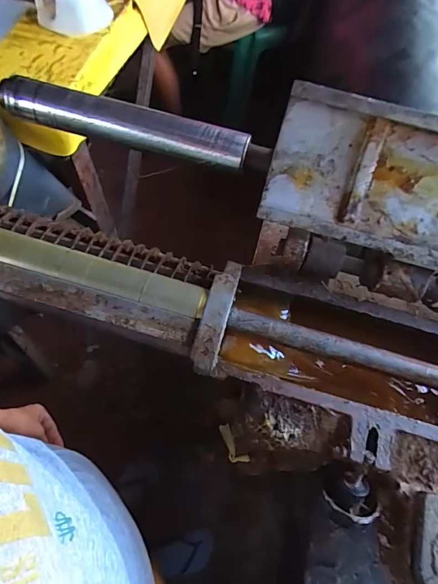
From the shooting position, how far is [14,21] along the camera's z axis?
0.85 metres

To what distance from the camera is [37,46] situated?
810 mm

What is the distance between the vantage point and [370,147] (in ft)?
1.03

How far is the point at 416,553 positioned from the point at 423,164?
1.030 feet

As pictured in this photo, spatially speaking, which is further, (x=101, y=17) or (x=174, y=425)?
(x=174, y=425)

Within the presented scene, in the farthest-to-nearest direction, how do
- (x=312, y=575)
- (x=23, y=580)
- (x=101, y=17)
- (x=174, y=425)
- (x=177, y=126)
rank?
(x=174, y=425)
(x=101, y=17)
(x=312, y=575)
(x=177, y=126)
(x=23, y=580)

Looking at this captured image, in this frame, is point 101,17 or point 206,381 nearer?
point 101,17

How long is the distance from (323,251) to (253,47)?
1486 mm

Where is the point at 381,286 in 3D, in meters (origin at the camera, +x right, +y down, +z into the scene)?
(0.144, -0.005, 0.336)

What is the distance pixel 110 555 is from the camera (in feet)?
0.98

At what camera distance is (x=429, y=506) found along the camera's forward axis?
30.9 cm

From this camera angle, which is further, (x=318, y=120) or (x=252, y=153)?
(x=252, y=153)

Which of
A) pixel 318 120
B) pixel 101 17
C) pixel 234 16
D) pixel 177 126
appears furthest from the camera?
pixel 234 16

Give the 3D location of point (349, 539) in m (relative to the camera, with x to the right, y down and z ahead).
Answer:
(0.155, 0.294, 0.451)

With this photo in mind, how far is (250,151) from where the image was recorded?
0.35m

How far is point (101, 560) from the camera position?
11.47 inches

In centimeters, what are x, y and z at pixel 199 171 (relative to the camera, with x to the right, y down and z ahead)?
(-8.1, -50.1, 156.4)

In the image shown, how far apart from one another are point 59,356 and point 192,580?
2.686 feet

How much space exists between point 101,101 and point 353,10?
116.9 centimetres

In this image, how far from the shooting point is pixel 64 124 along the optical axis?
37.3 centimetres

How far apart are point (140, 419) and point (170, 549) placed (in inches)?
14.17

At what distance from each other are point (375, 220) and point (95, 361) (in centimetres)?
122.1

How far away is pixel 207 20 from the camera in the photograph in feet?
4.62
